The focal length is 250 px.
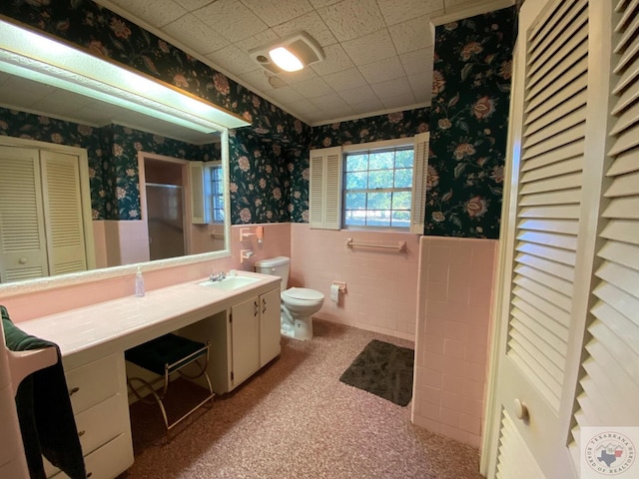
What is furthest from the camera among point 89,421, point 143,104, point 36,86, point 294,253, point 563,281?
point 294,253

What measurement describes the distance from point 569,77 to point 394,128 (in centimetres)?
218

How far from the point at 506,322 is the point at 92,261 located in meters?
2.19

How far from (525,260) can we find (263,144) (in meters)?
2.64

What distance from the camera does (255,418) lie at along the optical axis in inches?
65.5

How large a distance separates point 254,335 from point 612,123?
2.11 metres

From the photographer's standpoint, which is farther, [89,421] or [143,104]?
[143,104]

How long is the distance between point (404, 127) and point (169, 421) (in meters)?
3.15

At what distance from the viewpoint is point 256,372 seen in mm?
2127

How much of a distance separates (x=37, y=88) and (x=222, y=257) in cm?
155

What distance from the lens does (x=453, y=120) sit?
1.41 metres

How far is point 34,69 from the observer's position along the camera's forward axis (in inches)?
51.4

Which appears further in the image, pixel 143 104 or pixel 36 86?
pixel 143 104

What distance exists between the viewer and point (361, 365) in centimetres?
225

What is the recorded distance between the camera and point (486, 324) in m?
1.41

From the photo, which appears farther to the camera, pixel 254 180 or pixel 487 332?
pixel 254 180

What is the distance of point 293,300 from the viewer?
2.55 m

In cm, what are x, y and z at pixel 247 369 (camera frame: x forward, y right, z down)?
(196, -56, 100)

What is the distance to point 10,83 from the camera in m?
1.27

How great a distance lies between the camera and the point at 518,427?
34.3 inches

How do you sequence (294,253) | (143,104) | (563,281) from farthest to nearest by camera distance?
(294,253), (143,104), (563,281)

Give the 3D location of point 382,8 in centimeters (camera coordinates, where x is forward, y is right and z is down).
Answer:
(140, 35, -127)

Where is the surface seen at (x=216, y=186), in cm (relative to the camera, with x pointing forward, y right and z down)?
(236, -96, -50)
